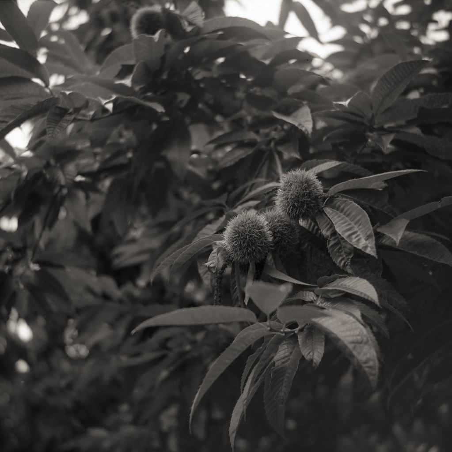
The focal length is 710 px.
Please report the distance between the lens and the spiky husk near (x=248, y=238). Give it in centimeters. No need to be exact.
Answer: I'd say 89cm.
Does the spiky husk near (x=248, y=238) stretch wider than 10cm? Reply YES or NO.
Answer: NO.
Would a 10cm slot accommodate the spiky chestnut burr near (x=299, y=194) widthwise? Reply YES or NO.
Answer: YES.
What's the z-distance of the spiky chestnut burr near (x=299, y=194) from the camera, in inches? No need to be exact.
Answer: The spiky chestnut burr near (x=299, y=194) sits about 36in away.
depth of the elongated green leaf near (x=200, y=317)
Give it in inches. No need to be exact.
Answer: The elongated green leaf near (x=200, y=317) sits about 29in away.
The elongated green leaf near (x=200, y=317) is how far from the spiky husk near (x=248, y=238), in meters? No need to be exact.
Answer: Around 0.18m, point to point.
